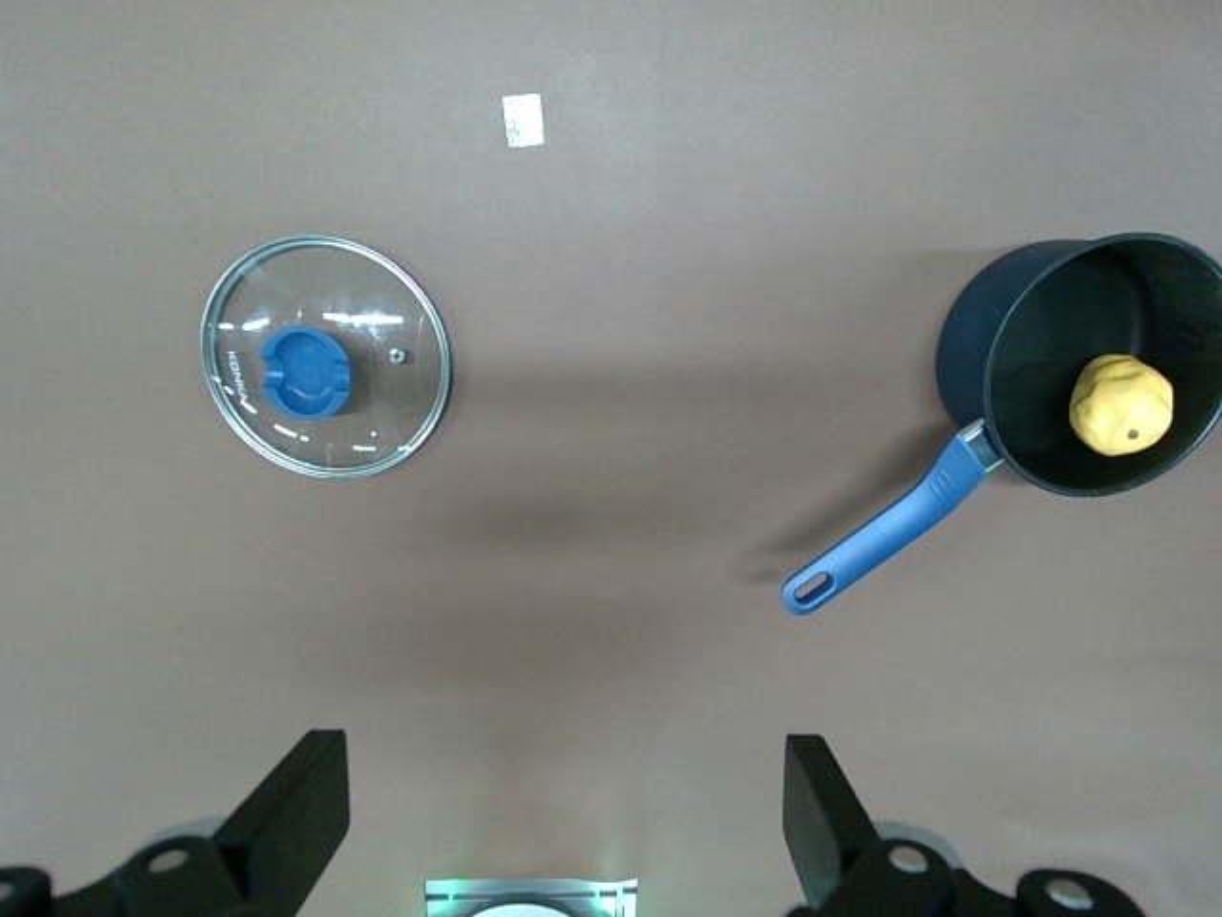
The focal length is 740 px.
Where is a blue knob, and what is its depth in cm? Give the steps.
Location: (308, 383)
Edge pixels: (306, 327), (306, 419)
Apparent span = 419 − 327 = 92 px
Physical span ≈ 5.9 cm
Distance from the camera = focal length × physical span ÷ apparent span = 740 × 5.9 ÷ 92 = 47.5 cm
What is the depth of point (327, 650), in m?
0.593
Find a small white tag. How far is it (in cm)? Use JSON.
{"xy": [524, 109], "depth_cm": 47.8}
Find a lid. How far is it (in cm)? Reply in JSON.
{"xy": [325, 342], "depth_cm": 46.8}
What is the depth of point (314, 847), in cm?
13.4
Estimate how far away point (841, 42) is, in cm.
47.5
